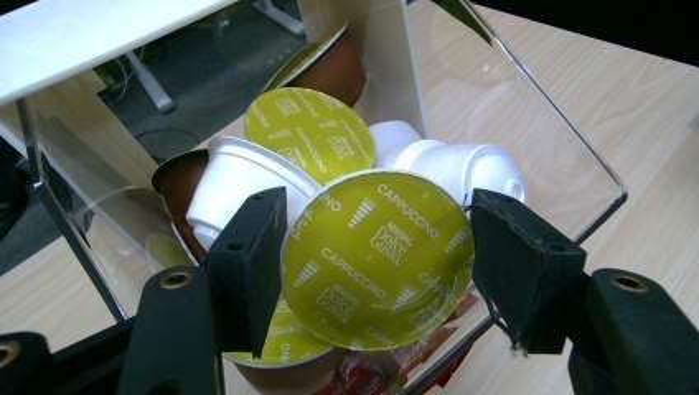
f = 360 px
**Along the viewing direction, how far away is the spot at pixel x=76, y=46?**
about 0.107 m

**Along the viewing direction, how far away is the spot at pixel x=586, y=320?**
about 0.066 m

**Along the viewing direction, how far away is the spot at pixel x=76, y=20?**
about 0.118 m

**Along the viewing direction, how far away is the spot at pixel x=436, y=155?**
about 0.127 m

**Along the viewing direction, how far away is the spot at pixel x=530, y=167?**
about 0.359 m

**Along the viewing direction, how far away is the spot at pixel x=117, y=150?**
about 0.167 m

